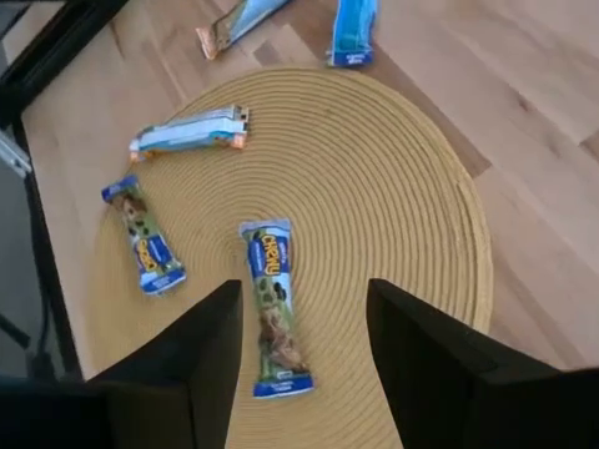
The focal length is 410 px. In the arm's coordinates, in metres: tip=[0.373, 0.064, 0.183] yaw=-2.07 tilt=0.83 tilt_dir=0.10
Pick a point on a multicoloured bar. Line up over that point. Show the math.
Multicoloured bar: pixel (272, 306)
Where the gripper would land: (436, 324)
Offset right in the image ≈ -0.107 m
Offset up in the image ≈ 0.015 m
Image right, in the arm's axes = (cos(yaw), sin(yaw)) = (cos(-2.07), sin(-2.07)) = (-0.479, -0.878)
Image up, in the arm's axes = (-sin(yaw), cos(yaw)) = (0.878, -0.479)
Move = offset right * image right + offset up * image up = -0.107 * (-0.479, -0.878) + 0.015 * (0.878, -0.479) = (0.064, 0.087) m
New position = tip + move = (0.373, 0.064) + (0.064, 0.087) = (0.437, 0.151) m
Length of the move = sqrt(0.064^2 + 0.087^2) = 0.108 m
Lined up already (within 0.02 m)? 0.108 >= 0.02, so no
